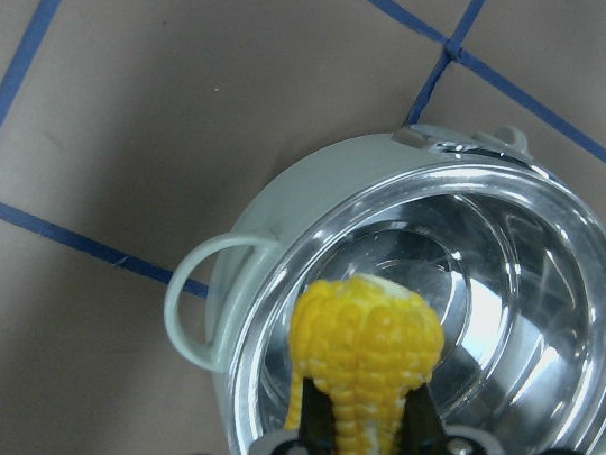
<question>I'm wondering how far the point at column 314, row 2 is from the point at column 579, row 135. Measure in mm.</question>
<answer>233 mm</answer>
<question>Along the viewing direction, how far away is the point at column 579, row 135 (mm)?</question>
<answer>403 mm</answer>
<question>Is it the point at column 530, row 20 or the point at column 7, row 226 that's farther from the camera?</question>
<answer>the point at column 530, row 20</answer>
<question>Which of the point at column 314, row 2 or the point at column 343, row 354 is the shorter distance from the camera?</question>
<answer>the point at column 343, row 354</answer>
